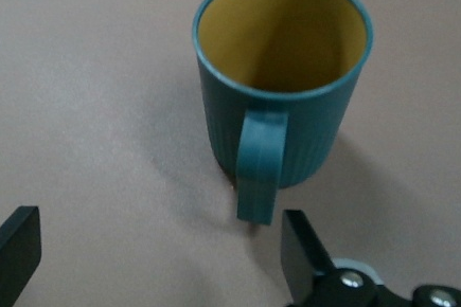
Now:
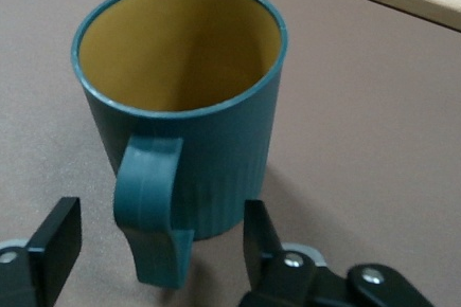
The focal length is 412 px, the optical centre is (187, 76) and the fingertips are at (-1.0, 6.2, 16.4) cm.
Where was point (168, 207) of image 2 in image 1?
[280, 166]
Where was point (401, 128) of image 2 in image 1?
[458, 102]
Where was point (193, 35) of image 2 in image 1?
[277, 19]
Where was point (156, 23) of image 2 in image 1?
[248, 9]
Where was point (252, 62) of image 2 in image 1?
[332, 48]
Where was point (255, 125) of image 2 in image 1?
[338, 103]
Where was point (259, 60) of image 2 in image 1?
[339, 48]
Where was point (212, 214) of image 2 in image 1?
[294, 169]
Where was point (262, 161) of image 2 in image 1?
[336, 128]
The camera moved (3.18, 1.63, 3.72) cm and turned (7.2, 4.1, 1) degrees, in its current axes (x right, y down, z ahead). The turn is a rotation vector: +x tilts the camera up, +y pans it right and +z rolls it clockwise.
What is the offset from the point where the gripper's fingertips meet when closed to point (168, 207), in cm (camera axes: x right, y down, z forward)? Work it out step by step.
Same point in image 1: (280, 166)
Lens distortion: small
Without the rotation = (280, 166) rotated by (-7.2, -4.1, -1) degrees = (254, 219)
Disparity in x = 254 - 168 = 86 px
Pixels from centre = 254 - 187 = 67 px
Depth = (focal length × move right - pixels from centre × move ahead) / disparity = (412 × 3.18 - 67 × 3.72) / 86 = (1310.16 - 249.24) / 86 = 1060.92 / 86 = 12.3 cm
Right of the camera = (x - centre x) × depth / focal length = (168 - 187) × 12.3 / 412 = -0.6 cm
Down from the camera = (y - centre y) × depth / focal length = (207 - 76) × 12.3 / 412 = 3.9 cm
Offset = (right, down, depth) - fingertips = (-0.6, 3.9, 12.3) - (-1.0, 6.2, 16.4) = (0.4, -2.3, -4.1) cm
Would the fingertips close on that exact spot? no
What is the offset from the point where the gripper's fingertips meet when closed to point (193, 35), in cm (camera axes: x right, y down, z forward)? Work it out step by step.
Same point in image 1: (277, 19)
Lens distortion: small
Without the rotation = (277, 19) rotated by (-7.2, -4.1, -1) degrees = (245, 70)
Disparity in x = 245 - 193 = 52 px
Pixels from centre = 245 - 187 = 58 px
Depth = (focal length × move right - pixels from centre × move ahead) / disparity = (412 × 3.18 - 58 × 3.72) / 52 = (1310.16 - 215.76) / 52 = 1094.4 / 52 = 21.0 cm
Right of the camera = (x - centre x) × depth / focal length = (193 - 187) × 21.0 / 412 = 0.3 cm
Down from the camera = (y - centre y) × depth / focal length = (35 - 76) × 21.0 / 412 = -2.1 cm
Offset = (right, down, depth) - fingertips = (0.3, -2.1, 21.0) - (-1.0, 6.2, 16.4) = (1.3, -8.3, 4.6) cm
Would the fingertips close on that exact spot? no
